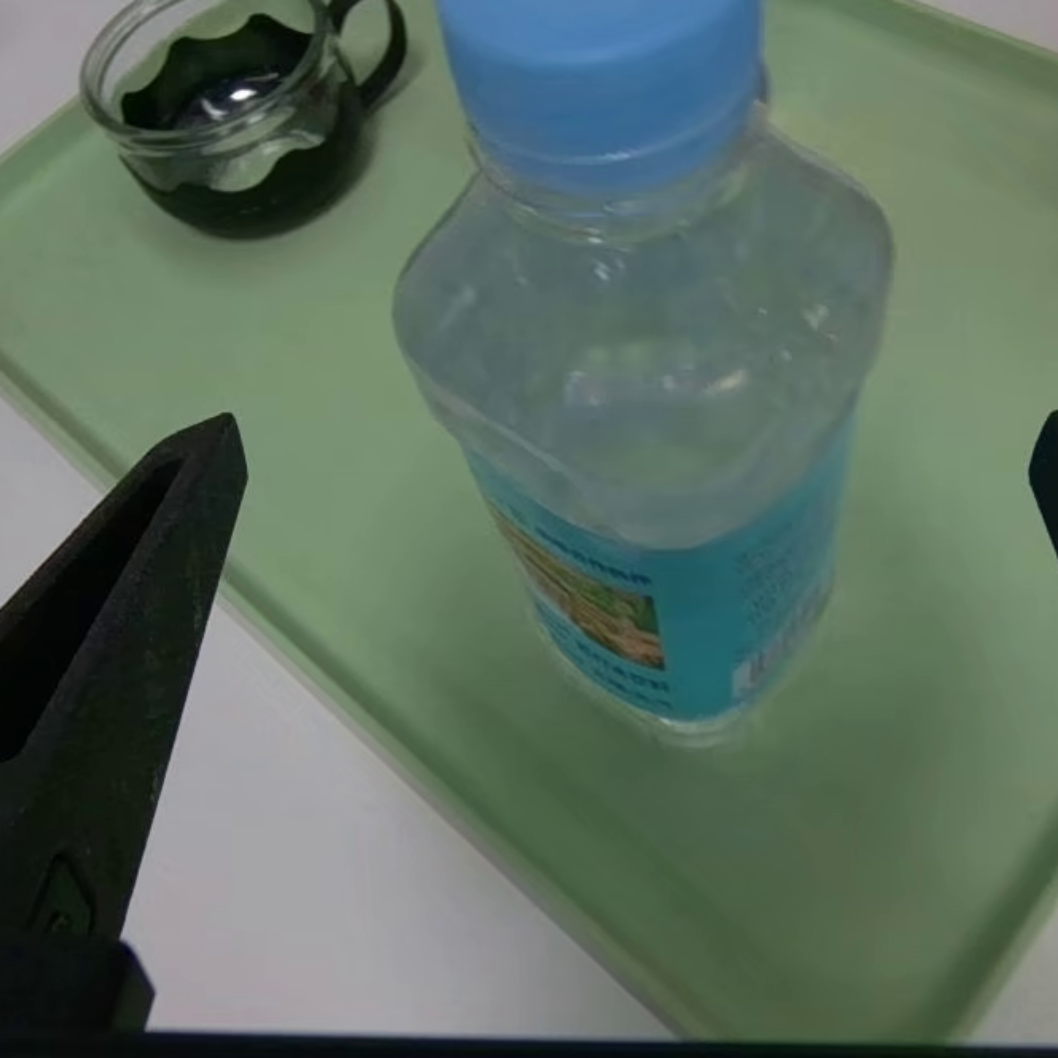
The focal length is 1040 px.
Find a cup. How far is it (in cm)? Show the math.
Position in the image: (236, 155)
Edge pixels: (100, 32), (362, 137)
Size in pixels = sqrt((362 - 100)**2 + (137 - 32)**2) = 282 px
Physical size ~ 8.5 cm
Depth = focal length * physical size / size in pixels = 1040 * 8.5 / 282 = 31.3 cm
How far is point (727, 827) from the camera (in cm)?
22.3
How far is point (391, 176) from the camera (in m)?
0.335
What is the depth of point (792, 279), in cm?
12.3
